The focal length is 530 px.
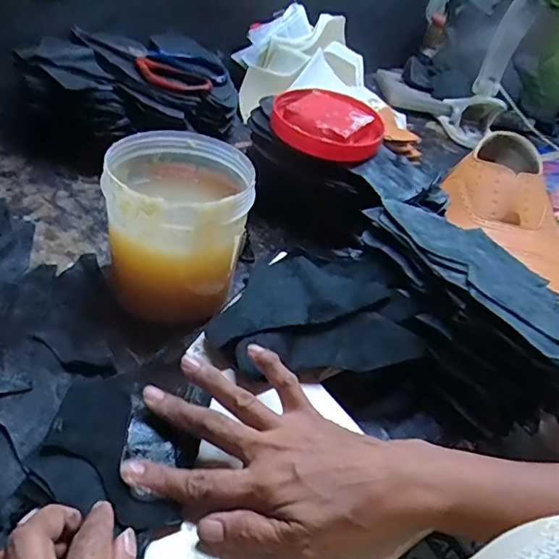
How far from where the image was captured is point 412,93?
1.037 metres

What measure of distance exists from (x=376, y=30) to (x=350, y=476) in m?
0.954

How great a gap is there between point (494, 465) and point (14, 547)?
26.9 cm

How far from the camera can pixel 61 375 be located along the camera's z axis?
1.300ft

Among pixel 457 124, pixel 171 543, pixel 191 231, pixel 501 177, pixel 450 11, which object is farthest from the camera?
pixel 450 11

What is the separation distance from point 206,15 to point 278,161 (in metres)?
0.355

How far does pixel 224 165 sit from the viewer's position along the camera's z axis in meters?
0.470

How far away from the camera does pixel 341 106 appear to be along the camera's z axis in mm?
577

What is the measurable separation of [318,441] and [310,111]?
1.185 feet

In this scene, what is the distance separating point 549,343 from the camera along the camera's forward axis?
36.8cm

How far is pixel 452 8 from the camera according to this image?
1.125 metres

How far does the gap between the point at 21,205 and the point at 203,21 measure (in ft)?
1.337

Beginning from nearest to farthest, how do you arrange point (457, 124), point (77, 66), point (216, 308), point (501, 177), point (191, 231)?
point (191, 231)
point (216, 308)
point (77, 66)
point (501, 177)
point (457, 124)

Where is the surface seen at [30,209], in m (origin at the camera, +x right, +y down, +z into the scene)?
(-0.261, -0.073, 0.555)

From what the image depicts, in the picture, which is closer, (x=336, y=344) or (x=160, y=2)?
(x=336, y=344)

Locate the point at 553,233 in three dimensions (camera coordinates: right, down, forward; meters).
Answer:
(0.344, -0.058, 0.665)

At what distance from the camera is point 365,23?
101.0 centimetres

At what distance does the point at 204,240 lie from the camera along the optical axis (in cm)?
40.4

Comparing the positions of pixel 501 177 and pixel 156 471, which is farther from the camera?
pixel 501 177

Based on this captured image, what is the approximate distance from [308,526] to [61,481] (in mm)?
146

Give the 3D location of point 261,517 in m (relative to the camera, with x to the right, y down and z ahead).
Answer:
(-0.010, 0.135, 0.300)

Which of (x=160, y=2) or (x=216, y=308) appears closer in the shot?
(x=216, y=308)

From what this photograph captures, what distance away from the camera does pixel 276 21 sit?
2.599 feet
